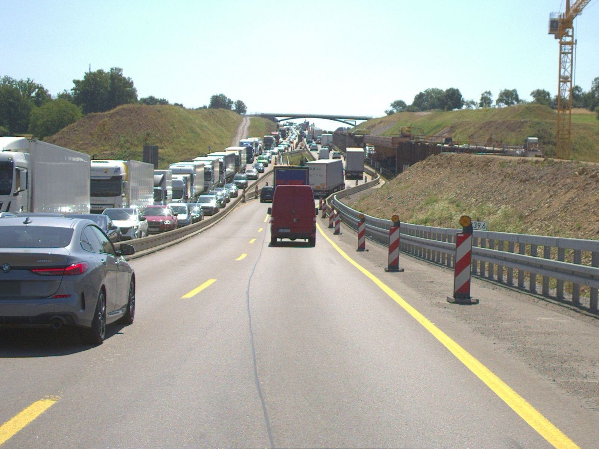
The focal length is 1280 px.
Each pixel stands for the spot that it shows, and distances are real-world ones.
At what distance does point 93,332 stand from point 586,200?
46821mm

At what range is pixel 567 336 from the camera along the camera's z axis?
54.4ft

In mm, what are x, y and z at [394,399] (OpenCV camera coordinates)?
(783, 1429, 10543)

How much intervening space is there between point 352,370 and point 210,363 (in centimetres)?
160

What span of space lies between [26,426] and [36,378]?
109 inches

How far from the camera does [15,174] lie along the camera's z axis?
44325mm

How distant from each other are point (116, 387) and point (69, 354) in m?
2.66

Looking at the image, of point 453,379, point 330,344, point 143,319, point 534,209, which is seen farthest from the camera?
point 534,209

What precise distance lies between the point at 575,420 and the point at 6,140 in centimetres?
3673

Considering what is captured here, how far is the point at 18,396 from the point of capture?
10639 mm

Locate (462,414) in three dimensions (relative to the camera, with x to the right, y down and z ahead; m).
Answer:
(1.25, 1.45, 9.84)

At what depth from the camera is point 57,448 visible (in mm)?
8216

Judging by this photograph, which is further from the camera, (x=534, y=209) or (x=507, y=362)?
(x=534, y=209)

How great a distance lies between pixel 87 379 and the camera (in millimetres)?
11718

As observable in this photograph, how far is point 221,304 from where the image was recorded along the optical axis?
21.3 meters

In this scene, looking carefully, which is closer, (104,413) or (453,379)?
(104,413)

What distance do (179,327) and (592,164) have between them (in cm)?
5457

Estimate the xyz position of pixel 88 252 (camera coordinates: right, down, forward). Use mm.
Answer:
(-2275, 296, 13852)

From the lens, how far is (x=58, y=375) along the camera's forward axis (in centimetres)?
1193

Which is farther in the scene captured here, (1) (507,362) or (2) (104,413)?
(1) (507,362)

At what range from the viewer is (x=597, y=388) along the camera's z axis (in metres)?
11.5

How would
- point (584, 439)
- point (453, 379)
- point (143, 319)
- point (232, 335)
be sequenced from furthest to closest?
point (143, 319)
point (232, 335)
point (453, 379)
point (584, 439)

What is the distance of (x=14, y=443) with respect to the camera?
845 centimetres
